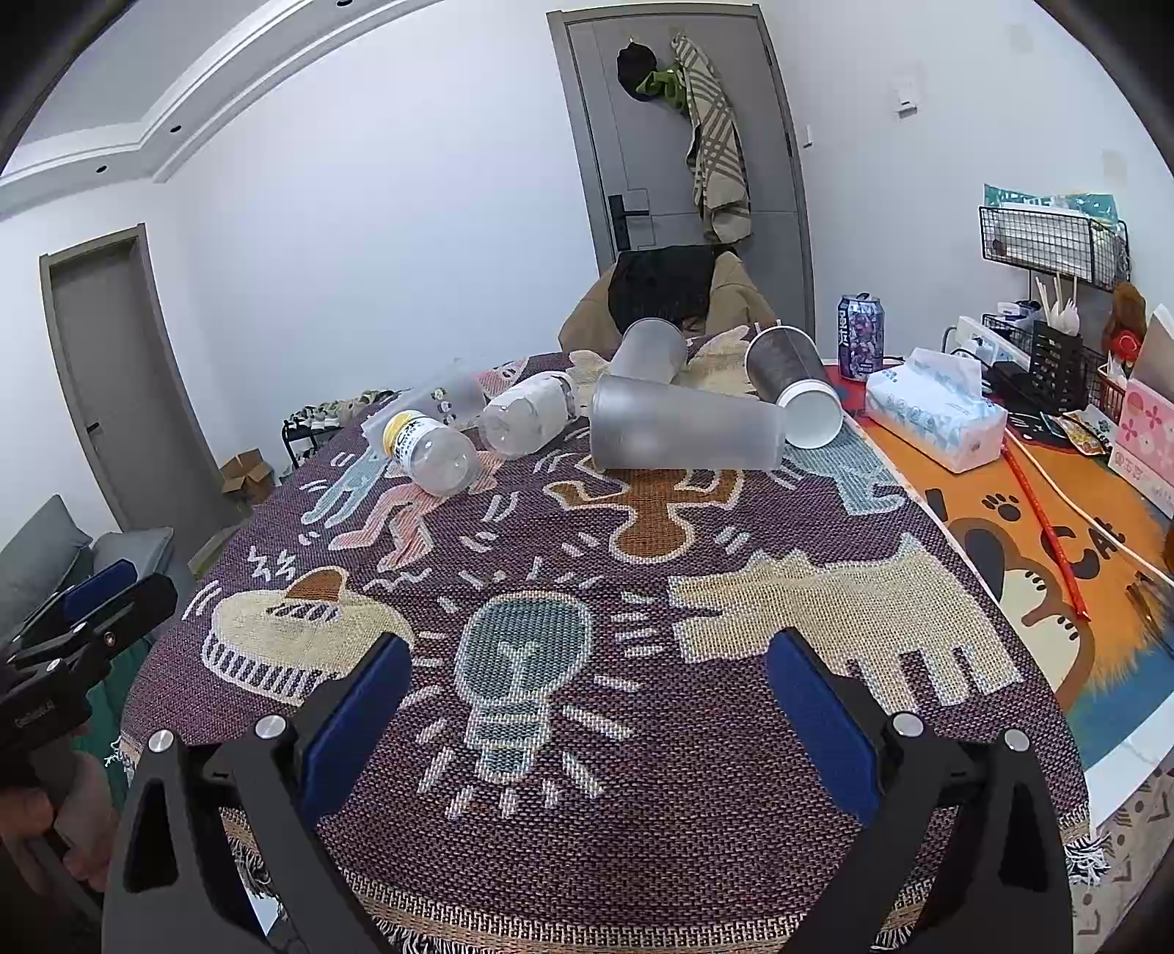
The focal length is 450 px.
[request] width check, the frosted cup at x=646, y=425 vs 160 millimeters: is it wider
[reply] no
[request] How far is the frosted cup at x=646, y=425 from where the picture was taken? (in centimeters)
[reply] 34.5
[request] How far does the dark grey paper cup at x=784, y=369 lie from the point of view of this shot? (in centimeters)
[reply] 37.7
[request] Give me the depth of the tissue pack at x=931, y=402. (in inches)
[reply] 12.5
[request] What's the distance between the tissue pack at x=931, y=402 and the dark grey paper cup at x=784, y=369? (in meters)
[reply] 0.149
